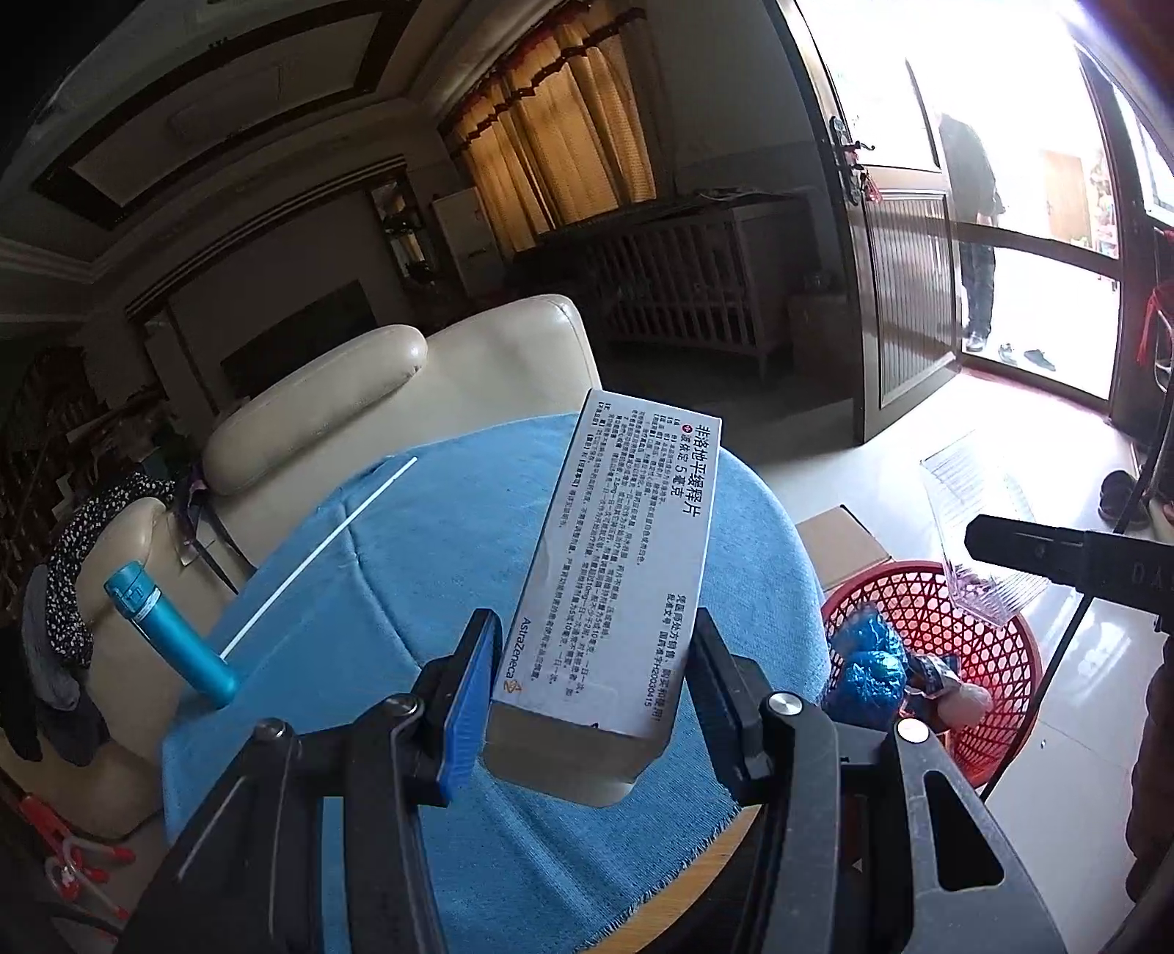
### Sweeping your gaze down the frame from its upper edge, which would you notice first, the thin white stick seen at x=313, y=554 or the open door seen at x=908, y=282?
the open door

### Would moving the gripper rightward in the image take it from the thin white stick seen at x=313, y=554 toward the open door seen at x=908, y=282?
yes

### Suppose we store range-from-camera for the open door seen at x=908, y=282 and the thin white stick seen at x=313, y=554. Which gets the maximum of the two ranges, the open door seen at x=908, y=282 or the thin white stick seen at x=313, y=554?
the open door

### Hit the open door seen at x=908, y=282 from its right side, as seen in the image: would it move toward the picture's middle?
yes

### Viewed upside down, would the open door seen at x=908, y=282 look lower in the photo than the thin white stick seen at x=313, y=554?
yes

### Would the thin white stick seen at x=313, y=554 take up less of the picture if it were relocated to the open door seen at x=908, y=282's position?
yes

